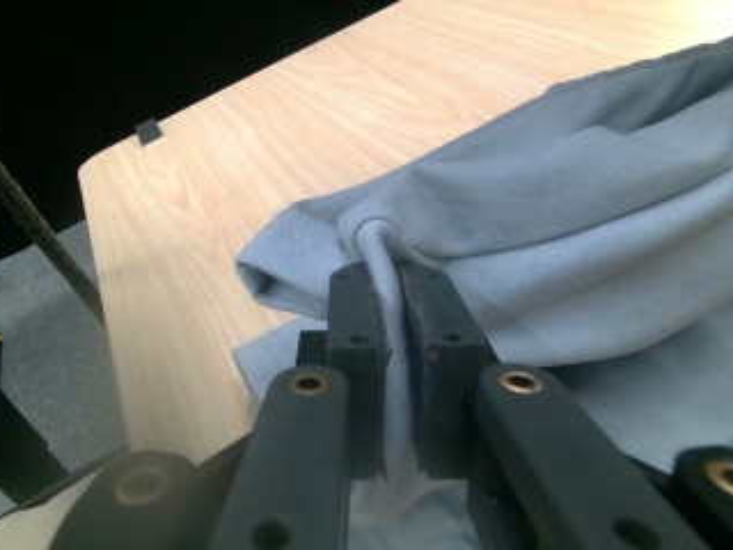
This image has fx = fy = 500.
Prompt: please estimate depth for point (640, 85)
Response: about 16.3 centimeters

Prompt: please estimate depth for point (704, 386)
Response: about 17.3 centimeters

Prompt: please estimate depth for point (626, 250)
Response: about 11.5 centimeters

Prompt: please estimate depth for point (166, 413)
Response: about 22.4 centimeters

